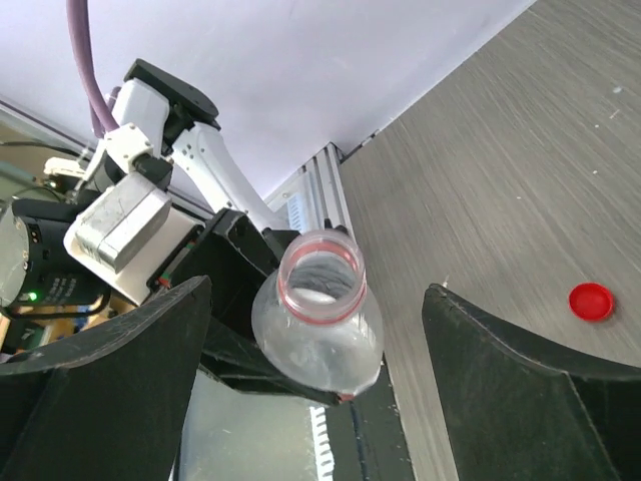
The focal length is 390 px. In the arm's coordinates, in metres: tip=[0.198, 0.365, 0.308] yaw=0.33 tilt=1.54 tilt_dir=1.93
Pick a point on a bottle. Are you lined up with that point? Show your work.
Bottle: at (316, 321)
Going straight down, the gripper lands at: (314, 287)
Gap right in the picture ≈ 0.005 m
Gap up in the picture ≈ -0.016 m
Picture right, in the arm's axes = (cos(yaw), sin(yaw)) = (cos(0.33), sin(0.33)) = (0.946, 0.324)
Picture up, in the arm's axes = (-sin(yaw), cos(yaw)) = (-0.324, 0.946)
Move = gap right × picture right + gap up × picture up = 0.005 × (0.946, 0.324) + (-0.016) × (-0.324, 0.946) = (0.010, -0.014) m
Target = tip + move = (0.198, 0.365) + (0.010, -0.014) = (0.208, 0.351) m
Length of the move = √(0.010² + (-0.014)²) = 0.017 m
Lined up (within 0.02 m)? 0.017 < 0.02, so yes
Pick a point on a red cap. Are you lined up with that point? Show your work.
Red cap: at (591, 300)
Going straight down, the gripper lands at: (314, 287)
Gap right in the picture ≈ 0.062 m
Gap up in the picture ≈ 0.088 m (as if seen from straight overhead; perspective puts the point's pixel below the landing spot)
Picture right, in the arm's axes = (cos(yaw), sin(yaw)) = (cos(0.33), sin(0.33)) = (0.946, 0.324)
Picture up, in the arm's axes = (-sin(yaw), cos(yaw)) = (-0.324, 0.946)
Move = gap right × picture right + gap up × picture up = 0.062 × (0.946, 0.324) + 0.088 × (-0.324, 0.946) = (0.030, 0.103) m
Target = tip + move = (0.198, 0.365) + (0.030, 0.103) = (0.228, 0.468) m
Length of the move = √(0.030² + 0.103²) = 0.107 m
Lined up (within 0.02 m)? 0.107 ≥ 0.02, so no
